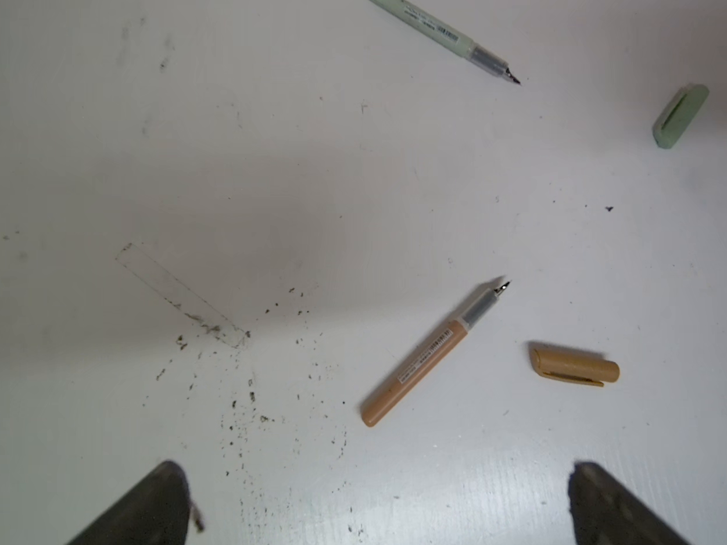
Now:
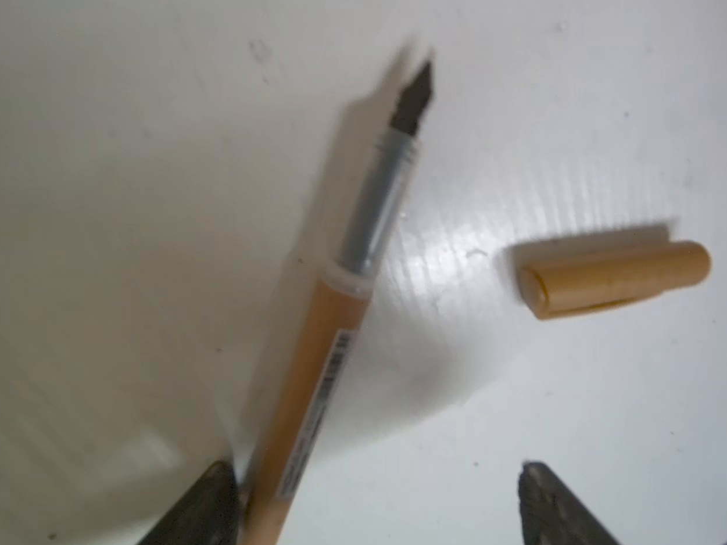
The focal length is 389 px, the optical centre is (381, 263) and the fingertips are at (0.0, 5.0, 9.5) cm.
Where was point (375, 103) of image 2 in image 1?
[487, 285]
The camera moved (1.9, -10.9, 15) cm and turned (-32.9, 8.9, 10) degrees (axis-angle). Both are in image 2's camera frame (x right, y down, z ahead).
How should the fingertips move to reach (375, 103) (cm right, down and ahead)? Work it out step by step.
In image 1: (487, 285)
Lens distortion: small, but non-square pixels can throw off triangulation
Depth ≈ 7.5 cm
Right of the camera ≈ -0.1 cm
Down from the camera ≈ -2.9 cm
From the fingertips = (right, down, depth) - fingertips = (-0.1, -2.9, 7.5) - (0.0, 5.0, 9.5) = (-0.1, -7.9, -2.0) cm
Between the fingers? no
